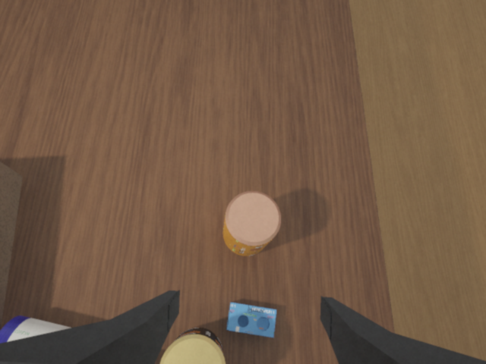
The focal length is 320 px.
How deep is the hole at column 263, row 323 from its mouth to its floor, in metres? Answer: 0.006
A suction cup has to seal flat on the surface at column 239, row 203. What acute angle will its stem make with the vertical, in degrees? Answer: 1
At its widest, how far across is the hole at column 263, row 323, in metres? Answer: 0.019
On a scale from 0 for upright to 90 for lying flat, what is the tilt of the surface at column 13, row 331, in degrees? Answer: 54
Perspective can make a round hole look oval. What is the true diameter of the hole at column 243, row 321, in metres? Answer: 0.016
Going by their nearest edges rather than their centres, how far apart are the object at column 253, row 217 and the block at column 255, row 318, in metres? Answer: 0.070
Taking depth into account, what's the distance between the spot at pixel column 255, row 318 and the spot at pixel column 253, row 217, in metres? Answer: 0.155
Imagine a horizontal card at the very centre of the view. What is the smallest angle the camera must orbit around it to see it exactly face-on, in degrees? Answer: 21
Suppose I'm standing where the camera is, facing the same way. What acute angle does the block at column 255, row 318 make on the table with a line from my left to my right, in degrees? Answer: 9
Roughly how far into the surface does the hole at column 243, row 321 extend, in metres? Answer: 0.013
